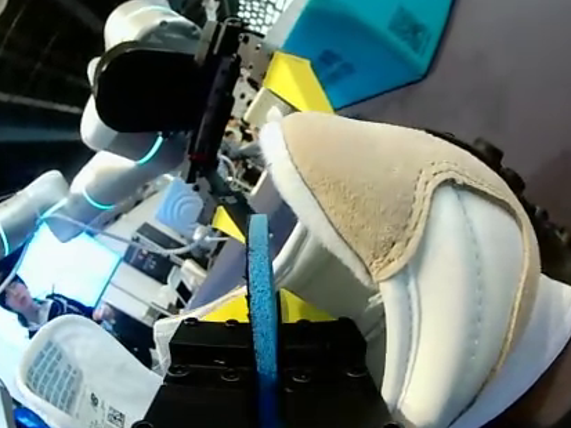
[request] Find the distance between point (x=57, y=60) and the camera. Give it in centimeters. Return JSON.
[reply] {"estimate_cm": 350}
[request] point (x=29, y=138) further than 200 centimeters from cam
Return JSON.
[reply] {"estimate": true}
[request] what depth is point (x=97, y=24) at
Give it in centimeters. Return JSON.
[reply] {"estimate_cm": 377}
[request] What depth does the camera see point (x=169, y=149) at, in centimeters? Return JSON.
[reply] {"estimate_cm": 37}
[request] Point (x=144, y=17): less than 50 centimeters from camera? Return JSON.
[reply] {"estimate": true}
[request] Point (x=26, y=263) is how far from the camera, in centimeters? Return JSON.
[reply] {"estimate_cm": 136}
